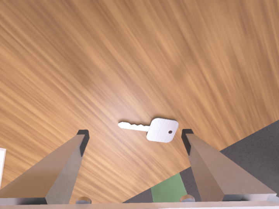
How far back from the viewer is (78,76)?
0.418 feet

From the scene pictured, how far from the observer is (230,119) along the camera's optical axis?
0.166 m

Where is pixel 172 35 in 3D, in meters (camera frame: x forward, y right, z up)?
(0.120, 0.024, 0.050)

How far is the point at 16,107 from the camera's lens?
0.441ft

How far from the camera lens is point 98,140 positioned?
0.526ft

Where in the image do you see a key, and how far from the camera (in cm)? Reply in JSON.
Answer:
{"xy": [155, 128], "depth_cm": 15.7}

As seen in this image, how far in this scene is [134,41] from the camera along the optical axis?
11.9cm

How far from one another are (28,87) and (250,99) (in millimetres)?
192

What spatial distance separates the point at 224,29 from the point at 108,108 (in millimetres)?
109

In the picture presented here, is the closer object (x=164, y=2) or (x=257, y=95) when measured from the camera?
(x=164, y=2)

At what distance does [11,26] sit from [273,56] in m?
0.195

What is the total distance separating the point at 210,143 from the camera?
0.179m

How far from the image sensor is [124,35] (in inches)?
4.58

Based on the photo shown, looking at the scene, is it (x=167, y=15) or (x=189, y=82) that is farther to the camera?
(x=189, y=82)

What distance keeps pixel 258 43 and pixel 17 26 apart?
0.173 m

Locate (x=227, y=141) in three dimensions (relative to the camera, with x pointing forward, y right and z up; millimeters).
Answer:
(180, 96, -40)

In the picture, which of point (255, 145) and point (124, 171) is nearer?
point (124, 171)

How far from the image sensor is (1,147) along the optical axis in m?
0.152
